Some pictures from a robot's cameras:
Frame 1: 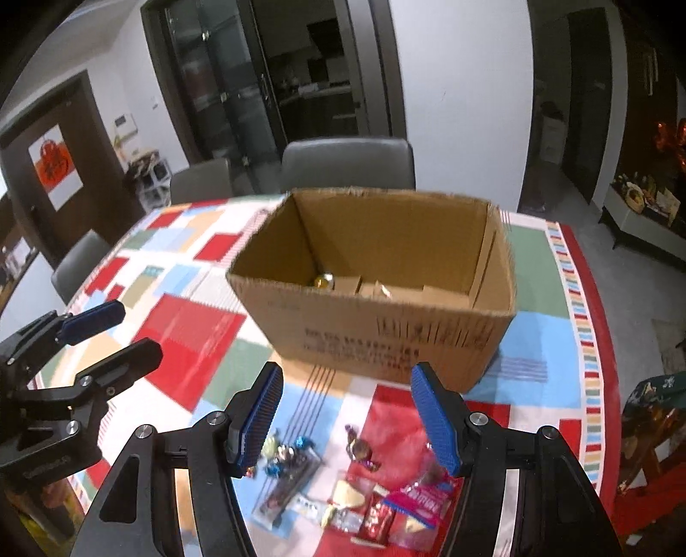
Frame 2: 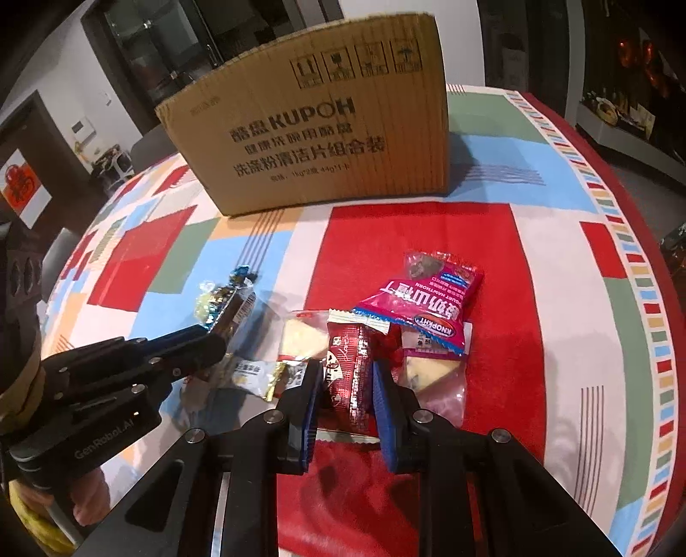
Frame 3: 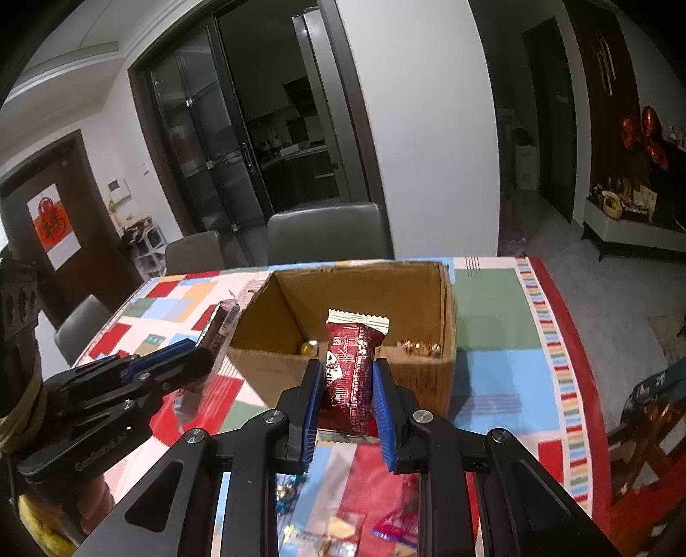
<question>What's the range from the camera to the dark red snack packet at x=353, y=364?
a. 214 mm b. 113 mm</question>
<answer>b</answer>
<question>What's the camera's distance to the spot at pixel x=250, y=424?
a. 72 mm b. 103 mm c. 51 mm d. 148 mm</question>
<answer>a</answer>
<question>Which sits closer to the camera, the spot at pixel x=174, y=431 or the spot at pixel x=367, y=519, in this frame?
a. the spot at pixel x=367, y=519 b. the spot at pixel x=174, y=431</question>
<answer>a</answer>
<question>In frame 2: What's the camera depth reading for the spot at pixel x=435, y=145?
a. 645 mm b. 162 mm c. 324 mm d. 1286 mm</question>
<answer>b</answer>
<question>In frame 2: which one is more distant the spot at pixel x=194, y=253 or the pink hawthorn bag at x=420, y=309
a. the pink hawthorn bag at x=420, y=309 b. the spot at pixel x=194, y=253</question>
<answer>b</answer>
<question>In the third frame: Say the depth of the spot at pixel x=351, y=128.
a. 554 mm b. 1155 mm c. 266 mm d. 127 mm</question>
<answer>b</answer>
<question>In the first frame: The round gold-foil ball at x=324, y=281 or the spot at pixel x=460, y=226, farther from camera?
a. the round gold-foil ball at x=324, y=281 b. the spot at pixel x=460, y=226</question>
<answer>a</answer>
